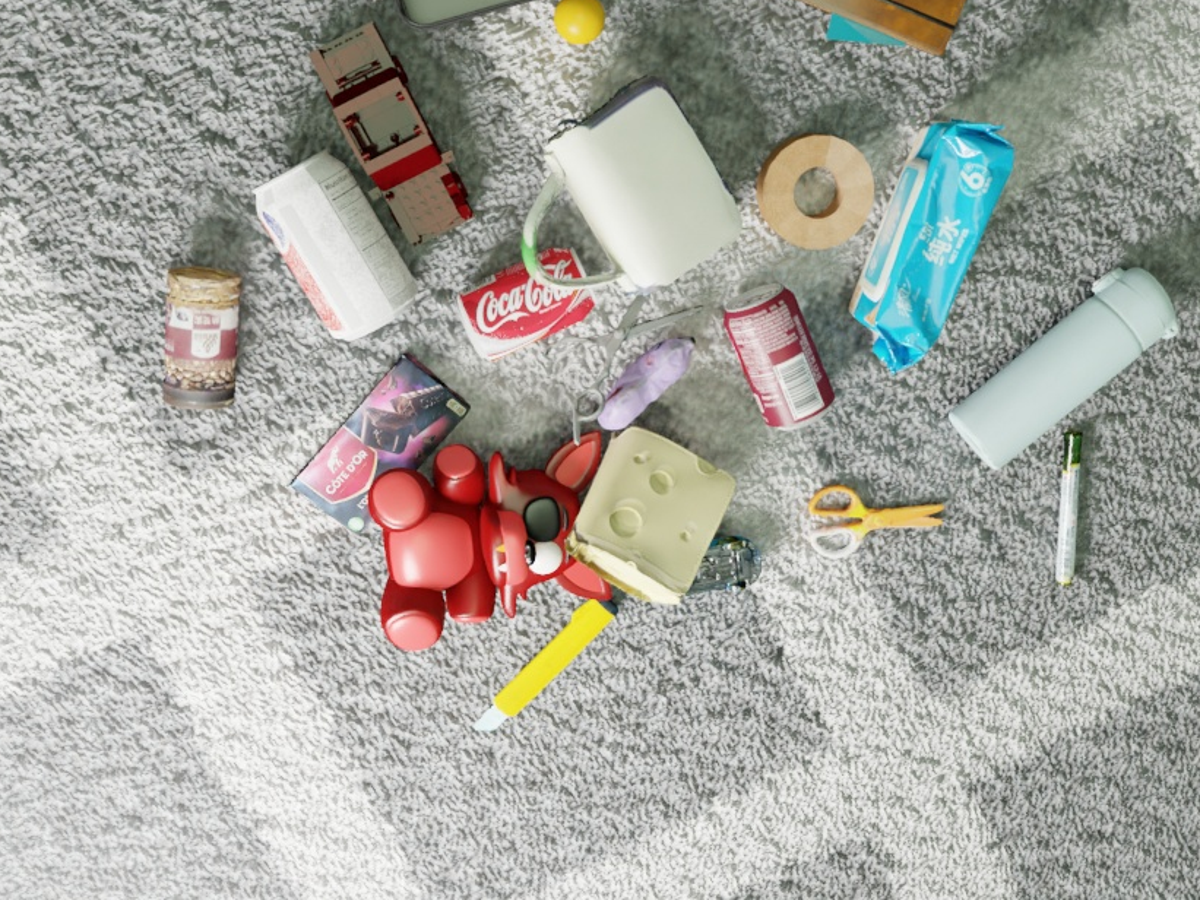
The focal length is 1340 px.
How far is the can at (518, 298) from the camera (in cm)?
108.6
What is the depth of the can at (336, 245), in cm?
105.0
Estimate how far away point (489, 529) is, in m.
1.05
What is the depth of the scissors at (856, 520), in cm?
119.9
